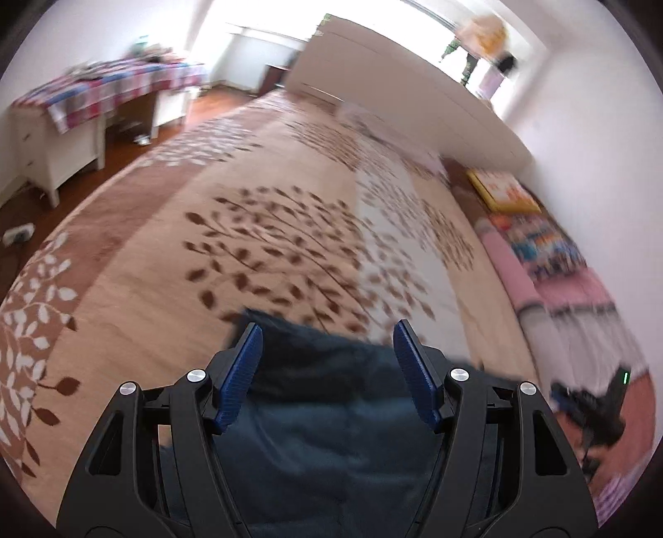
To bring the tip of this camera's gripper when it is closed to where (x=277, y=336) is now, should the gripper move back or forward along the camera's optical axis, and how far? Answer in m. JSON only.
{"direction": "forward", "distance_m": 0.138}

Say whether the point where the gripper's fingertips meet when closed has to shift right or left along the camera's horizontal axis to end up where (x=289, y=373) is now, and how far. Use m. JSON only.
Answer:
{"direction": "left", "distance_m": 0.039}

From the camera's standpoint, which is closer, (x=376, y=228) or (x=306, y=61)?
(x=376, y=228)

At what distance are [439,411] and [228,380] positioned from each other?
6.8 centimetres

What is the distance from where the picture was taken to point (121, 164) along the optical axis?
979 mm

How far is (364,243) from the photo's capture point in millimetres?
476

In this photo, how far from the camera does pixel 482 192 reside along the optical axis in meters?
1.129

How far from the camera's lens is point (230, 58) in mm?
2199

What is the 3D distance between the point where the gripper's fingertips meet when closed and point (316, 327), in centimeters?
18.1

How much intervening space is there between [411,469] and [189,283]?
0.337 meters

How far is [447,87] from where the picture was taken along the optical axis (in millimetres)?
1170

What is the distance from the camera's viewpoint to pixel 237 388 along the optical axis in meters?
0.078

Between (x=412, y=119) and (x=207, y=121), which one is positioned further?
(x=412, y=119)

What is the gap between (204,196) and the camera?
37.5 centimetres

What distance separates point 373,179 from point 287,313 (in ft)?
1.901

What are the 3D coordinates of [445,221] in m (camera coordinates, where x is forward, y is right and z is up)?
(0.806, 0.409, 0.154)

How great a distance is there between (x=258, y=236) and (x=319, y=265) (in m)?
0.102

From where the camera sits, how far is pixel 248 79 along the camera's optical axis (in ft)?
8.022

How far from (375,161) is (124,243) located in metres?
0.874

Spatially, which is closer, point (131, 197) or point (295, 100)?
point (131, 197)

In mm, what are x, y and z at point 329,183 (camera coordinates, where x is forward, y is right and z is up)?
(592, 4, 199)

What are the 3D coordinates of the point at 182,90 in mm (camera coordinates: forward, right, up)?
(1167, -970, 1160)

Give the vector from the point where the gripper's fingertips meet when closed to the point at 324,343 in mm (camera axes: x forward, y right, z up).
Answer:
(155, -4, -57)

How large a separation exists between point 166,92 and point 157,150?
118.9 cm

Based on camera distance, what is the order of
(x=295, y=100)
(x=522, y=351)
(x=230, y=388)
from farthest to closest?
(x=295, y=100) > (x=522, y=351) > (x=230, y=388)

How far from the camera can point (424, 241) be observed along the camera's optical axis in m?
0.611

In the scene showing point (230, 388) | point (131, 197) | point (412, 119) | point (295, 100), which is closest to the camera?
point (230, 388)
